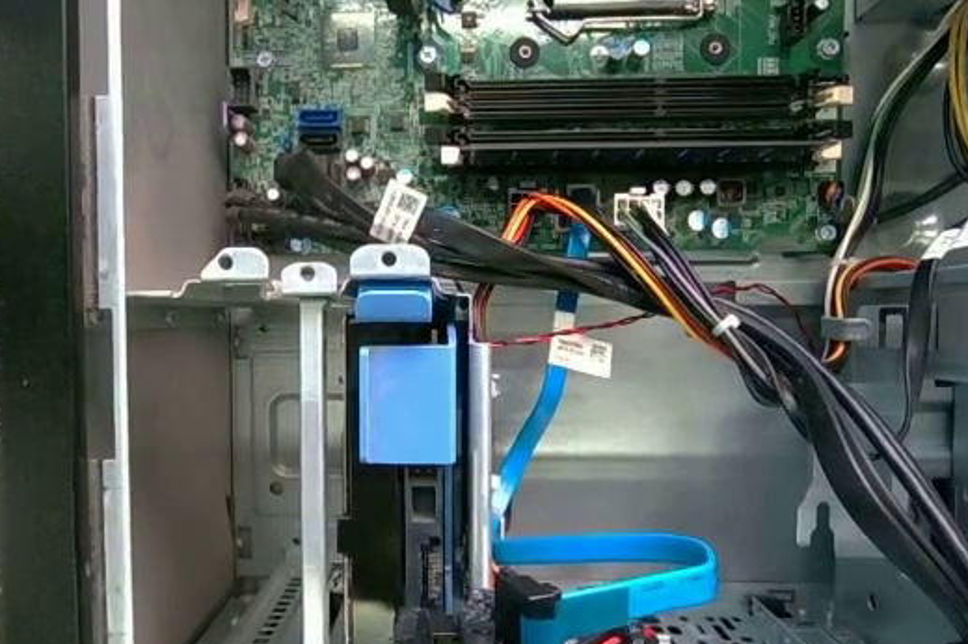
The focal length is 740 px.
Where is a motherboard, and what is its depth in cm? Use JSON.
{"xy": [475, 49], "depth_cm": 29.4}
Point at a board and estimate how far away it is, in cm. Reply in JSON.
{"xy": [319, 43], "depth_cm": 29.8}
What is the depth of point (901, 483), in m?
0.21
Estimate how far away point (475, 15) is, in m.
0.29
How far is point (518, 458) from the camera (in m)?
0.26
